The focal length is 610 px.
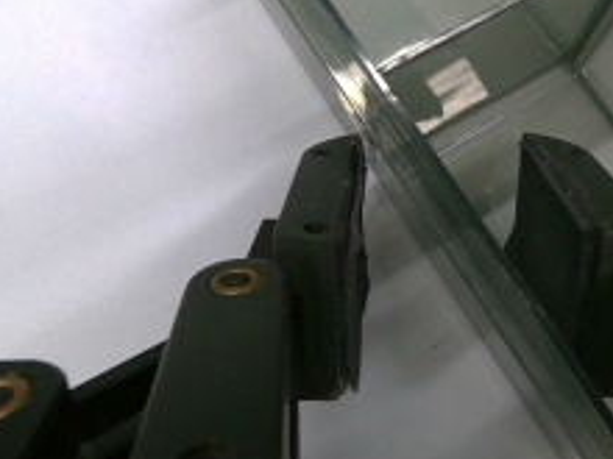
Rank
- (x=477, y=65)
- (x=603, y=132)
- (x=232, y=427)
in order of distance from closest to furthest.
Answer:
1. (x=232, y=427)
2. (x=477, y=65)
3. (x=603, y=132)

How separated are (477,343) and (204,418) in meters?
0.068

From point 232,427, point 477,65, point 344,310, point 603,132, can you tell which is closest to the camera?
point 232,427

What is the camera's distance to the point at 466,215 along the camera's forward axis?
0.067 metres

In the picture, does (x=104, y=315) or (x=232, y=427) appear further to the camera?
(x=104, y=315)

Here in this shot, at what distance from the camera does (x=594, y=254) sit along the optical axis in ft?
0.219

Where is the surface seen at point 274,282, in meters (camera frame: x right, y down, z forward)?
(-0.003, 0.005, 0.063)

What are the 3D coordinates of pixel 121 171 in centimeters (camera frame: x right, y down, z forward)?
(-3.4, -1.1, 11.8)

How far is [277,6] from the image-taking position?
0.119 meters

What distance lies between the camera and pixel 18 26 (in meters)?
0.128

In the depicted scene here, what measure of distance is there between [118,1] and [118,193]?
41 millimetres

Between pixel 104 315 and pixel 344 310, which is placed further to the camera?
pixel 104 315

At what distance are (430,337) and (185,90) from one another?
2.62 inches

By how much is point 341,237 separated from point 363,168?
0.025 m

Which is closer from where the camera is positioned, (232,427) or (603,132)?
(232,427)

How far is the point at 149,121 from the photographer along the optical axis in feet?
0.396

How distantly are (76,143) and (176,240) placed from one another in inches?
1.09

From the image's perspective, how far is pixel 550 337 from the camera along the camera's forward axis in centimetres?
5.7

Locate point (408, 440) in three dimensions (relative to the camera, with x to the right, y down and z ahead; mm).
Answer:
(17, 35, 102)

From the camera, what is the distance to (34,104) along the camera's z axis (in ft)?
0.405

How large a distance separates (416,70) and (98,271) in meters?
0.068

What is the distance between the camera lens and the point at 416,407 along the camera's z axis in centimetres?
10.3

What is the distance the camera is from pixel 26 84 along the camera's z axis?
12.5 cm
